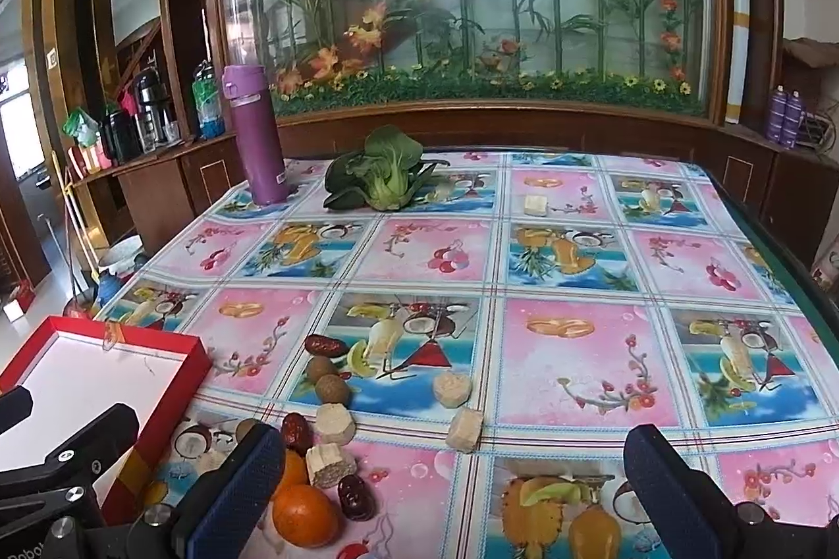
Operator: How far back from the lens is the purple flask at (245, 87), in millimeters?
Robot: 448 mm
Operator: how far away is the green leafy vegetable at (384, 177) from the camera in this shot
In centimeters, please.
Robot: 46.6 cm
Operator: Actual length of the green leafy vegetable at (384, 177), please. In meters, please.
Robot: 0.130 m
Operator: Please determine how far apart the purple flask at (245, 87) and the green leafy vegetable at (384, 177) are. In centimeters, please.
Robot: 25.5 cm
